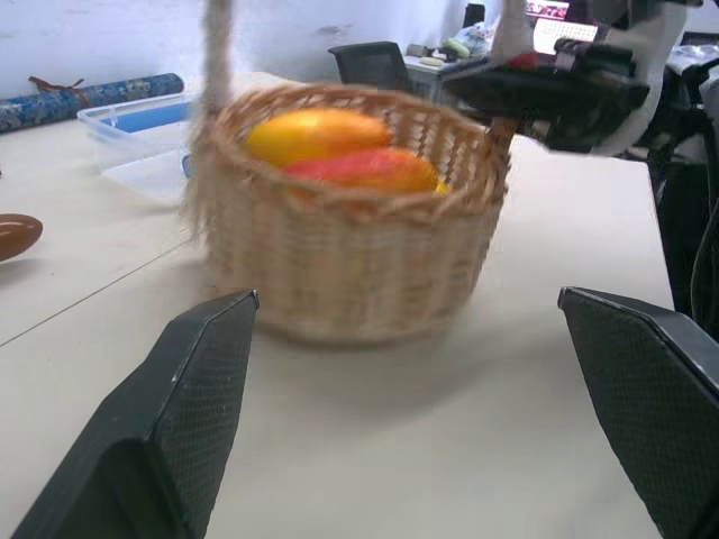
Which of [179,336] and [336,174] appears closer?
[179,336]

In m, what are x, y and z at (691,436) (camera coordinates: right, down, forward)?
(0.047, 0.024, 0.062)

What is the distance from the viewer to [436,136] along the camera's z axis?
1.143 feet

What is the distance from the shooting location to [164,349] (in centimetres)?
6.8

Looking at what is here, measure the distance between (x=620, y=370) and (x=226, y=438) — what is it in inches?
2.79

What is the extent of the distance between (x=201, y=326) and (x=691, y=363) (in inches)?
2.92

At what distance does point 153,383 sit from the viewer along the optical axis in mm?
62

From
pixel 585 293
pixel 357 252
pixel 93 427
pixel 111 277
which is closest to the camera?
pixel 93 427

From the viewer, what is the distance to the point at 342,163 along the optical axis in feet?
0.91

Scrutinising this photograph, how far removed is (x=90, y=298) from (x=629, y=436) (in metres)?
0.33

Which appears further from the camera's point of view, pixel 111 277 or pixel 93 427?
pixel 111 277

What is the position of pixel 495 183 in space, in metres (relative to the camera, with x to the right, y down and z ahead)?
(0.080, -0.049, 0.254)

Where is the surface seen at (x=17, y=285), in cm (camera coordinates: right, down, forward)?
(-24.3, 1.2, 31.5)

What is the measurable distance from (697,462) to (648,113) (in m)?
0.25

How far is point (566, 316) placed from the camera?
0.10 m

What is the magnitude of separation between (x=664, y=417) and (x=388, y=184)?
21.8 cm

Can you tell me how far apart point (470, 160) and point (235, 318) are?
26.5cm

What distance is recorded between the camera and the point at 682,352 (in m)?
0.06

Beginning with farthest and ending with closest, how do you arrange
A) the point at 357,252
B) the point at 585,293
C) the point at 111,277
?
the point at 111,277 → the point at 357,252 → the point at 585,293

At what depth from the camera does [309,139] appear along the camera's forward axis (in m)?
0.29

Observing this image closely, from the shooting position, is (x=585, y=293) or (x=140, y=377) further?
(x=585, y=293)

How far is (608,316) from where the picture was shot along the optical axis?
82 mm

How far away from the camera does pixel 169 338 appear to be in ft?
0.23
